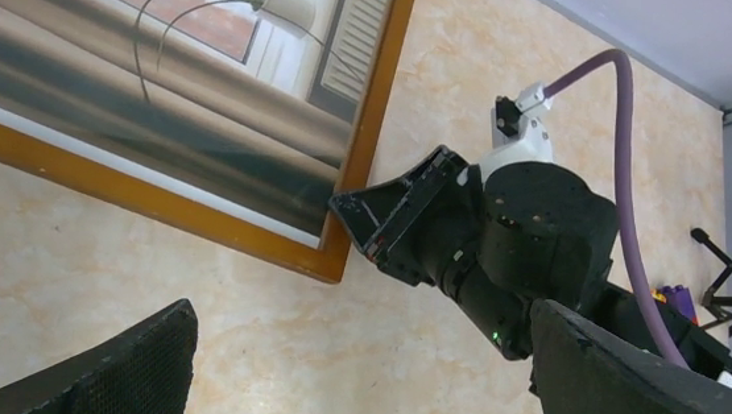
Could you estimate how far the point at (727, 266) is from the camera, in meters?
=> About 0.765 meters from the camera.
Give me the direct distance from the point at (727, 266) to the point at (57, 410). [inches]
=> roughly 34.3 inches
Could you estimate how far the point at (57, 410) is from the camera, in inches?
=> The camera is 3.1 inches from the point at (57, 410).
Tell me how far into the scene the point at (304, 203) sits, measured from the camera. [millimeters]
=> 487 millimeters, roughly.
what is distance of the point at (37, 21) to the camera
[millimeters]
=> The camera is 407 millimeters from the point at (37, 21).
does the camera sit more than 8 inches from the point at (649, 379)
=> no
